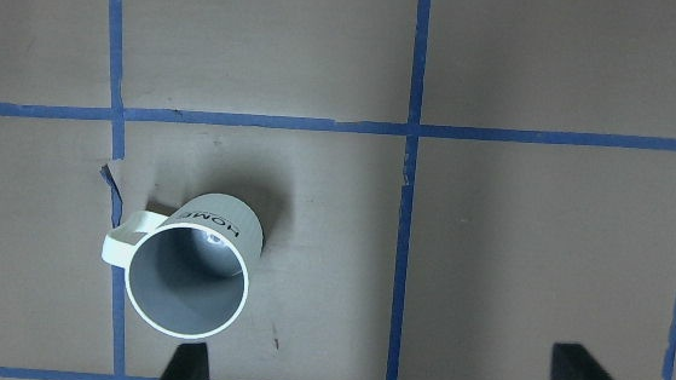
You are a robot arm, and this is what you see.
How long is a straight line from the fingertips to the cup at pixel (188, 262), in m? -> It's 0.337 meters.
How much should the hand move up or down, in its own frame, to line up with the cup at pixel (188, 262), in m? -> The gripper should go 0.066 meters down.
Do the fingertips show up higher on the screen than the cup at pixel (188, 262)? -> No.
